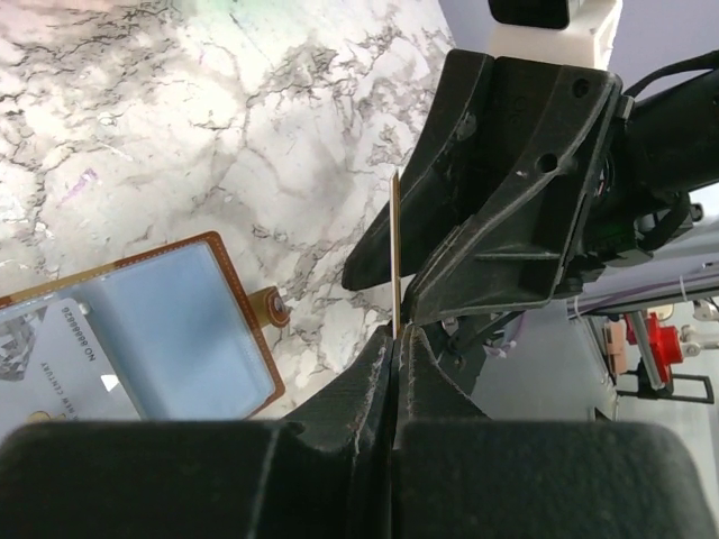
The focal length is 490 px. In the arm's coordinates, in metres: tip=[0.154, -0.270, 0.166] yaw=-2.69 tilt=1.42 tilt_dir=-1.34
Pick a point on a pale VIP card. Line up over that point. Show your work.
Pale VIP card: pixel (27, 367)
Spot straight below the gripper: (151, 391)
Gap right in the image: about -0.049 m
Gap up in the image: about 0.002 m
Image right, in the arm's axes = (cos(yaw), sin(yaw)) = (cos(-2.69), sin(-2.69)) = (-0.900, -0.436)
Image up, in the arm's axes = (-sin(yaw), cos(yaw)) = (0.436, -0.900)
Move = gap right * image right + gap up * image up = -0.049 * (-0.900, -0.436) + 0.002 * (0.436, -0.900) = (0.045, 0.020) m
Goal = tip + move = (0.154, -0.270) + (0.045, 0.020) = (0.199, -0.250) m
Distance to move = sqrt(0.045^2 + 0.020^2) = 0.049 m
Lined up already (within 0.02 m)? 0.049 >= 0.02, so no
